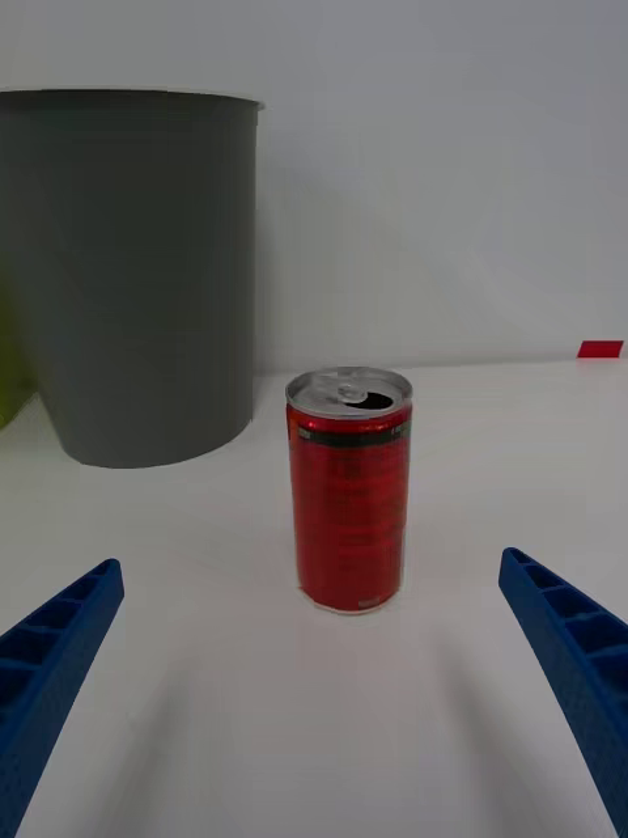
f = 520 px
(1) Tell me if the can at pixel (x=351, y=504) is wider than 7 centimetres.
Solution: No.
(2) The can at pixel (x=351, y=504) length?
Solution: Roughly 11.0 centimetres.
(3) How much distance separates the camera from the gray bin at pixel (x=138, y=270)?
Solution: Roughly 29.8 centimetres.
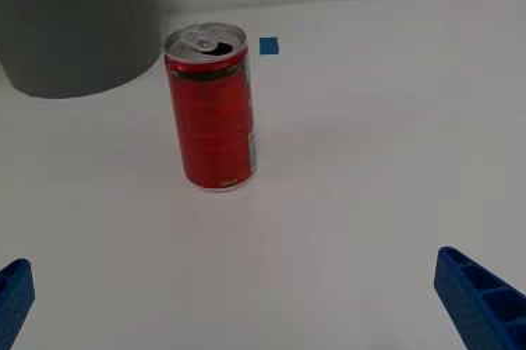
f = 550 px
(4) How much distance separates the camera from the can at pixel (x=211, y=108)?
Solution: Roughly 33.2 centimetres.
